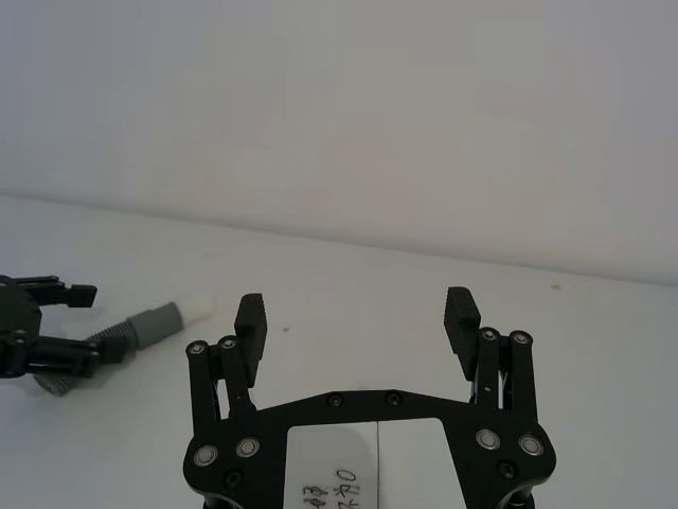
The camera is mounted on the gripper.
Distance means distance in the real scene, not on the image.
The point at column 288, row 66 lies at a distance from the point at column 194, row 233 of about 8.2 in.
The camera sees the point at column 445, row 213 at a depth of 17.1 in.
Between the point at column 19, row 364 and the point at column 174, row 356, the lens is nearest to the point at column 19, row 364.
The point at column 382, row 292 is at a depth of 15.5 in.
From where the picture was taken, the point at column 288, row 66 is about 15.4 in away.
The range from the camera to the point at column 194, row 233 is 18.5 in.
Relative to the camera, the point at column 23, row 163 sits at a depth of 21.0 in.
